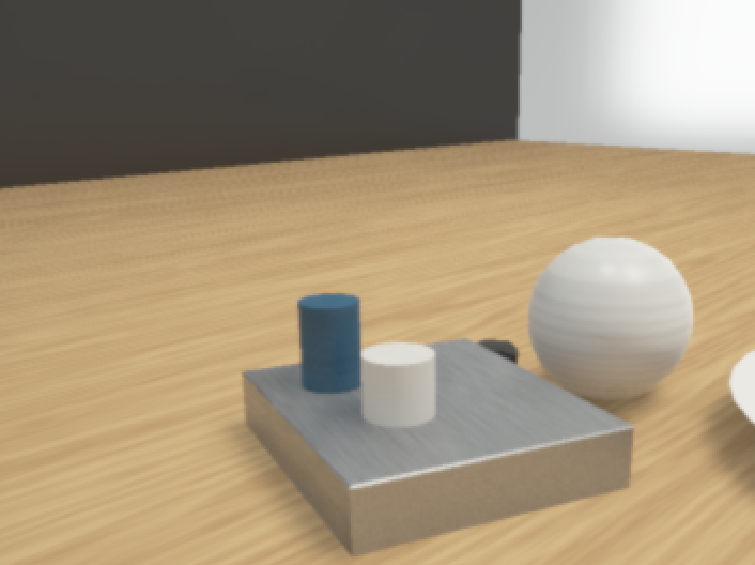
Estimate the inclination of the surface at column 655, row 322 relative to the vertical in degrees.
12
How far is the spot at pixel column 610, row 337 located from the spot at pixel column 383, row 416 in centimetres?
8
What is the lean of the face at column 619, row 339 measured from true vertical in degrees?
2
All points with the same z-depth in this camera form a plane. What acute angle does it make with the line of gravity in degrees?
13
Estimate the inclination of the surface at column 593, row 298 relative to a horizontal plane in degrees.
62
